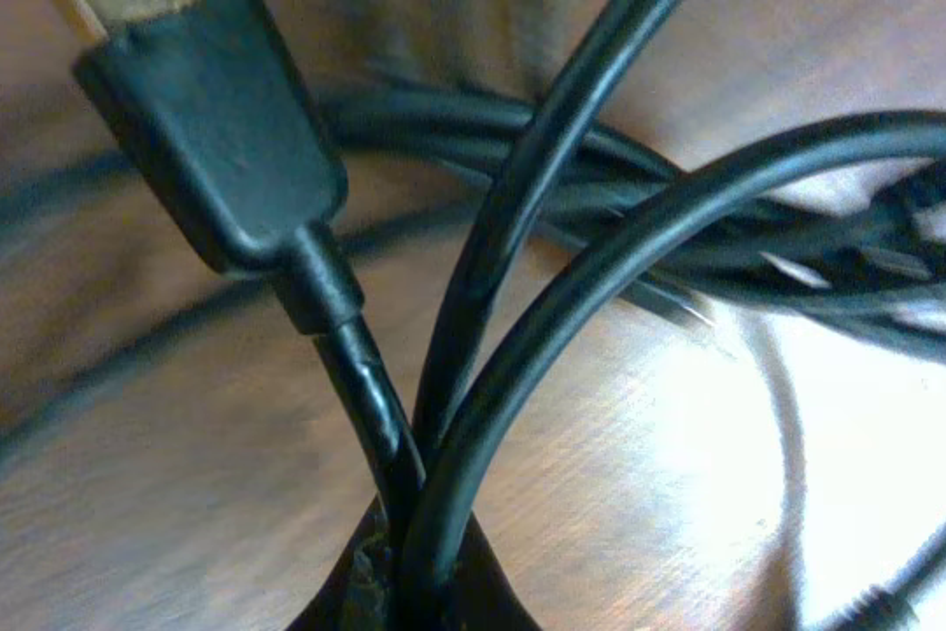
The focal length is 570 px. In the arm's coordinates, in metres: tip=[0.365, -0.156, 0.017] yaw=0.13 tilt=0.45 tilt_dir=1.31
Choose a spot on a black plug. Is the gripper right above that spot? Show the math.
Black plug: at (218, 127)
Where the gripper would land: (406, 472)
Error right in the image ≈ -0.031 m
Error up in the image ≈ 0.057 m
Image right, in the arm's axes = (cos(yaw), sin(yaw)) = (cos(0.13), sin(0.13)) = (0.992, 0.130)
Image up, in the arm's axes = (-sin(yaw), cos(yaw)) = (-0.130, 0.992)
Move = error right × image right + error up × image up = -0.031 × (0.992, 0.130) + 0.057 × (-0.130, 0.992) = (-0.038, 0.053) m
Goal = tip + move = (0.365, -0.156) + (-0.038, 0.053) = (0.327, -0.103) m
Length of the move = √((-0.038)² + 0.053²) = 0.065 m
Lined up (within 0.02 m)? 0.065 ≥ 0.02, so no
